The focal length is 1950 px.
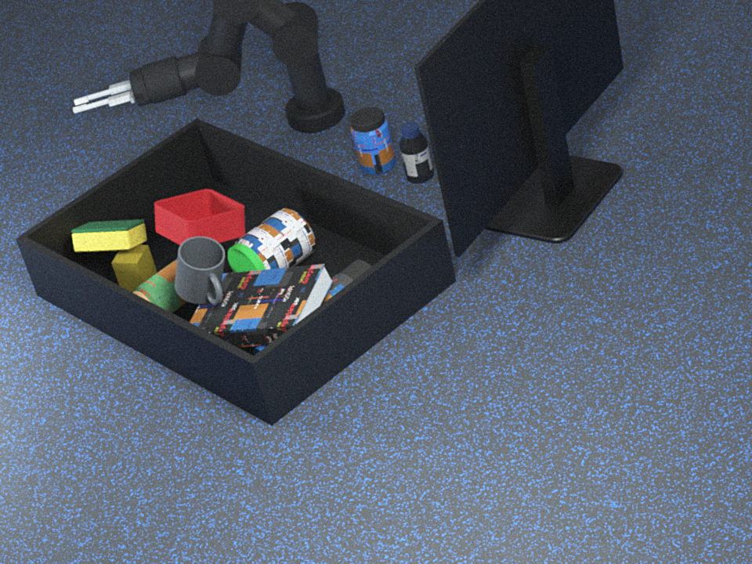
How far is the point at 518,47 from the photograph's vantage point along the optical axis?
299.1 centimetres

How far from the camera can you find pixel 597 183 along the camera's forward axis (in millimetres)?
3173

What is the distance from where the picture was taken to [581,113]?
10.513 ft

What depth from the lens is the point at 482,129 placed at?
9.671ft

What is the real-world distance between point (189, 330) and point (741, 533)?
876mm

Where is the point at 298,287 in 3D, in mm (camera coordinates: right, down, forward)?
(-118, 9, 2953)

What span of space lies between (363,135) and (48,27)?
103.3 cm

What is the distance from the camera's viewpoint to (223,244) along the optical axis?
3.262 metres

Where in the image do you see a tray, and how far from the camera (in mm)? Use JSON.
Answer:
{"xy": [200, 217], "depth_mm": 3189}

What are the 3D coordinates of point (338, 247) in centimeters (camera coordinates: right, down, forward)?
(-6.2, -5.7, 318.9)

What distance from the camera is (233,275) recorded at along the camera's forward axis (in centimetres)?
304.9

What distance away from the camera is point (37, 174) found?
3.570 m

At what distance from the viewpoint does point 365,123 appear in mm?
3283

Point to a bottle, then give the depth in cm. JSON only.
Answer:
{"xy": [415, 154], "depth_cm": 326.0}

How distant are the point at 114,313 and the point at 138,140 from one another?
0.620 metres

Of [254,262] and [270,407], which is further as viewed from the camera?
[254,262]

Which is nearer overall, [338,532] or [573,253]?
[338,532]

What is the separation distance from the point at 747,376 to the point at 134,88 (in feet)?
4.228

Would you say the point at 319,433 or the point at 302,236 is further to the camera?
the point at 302,236
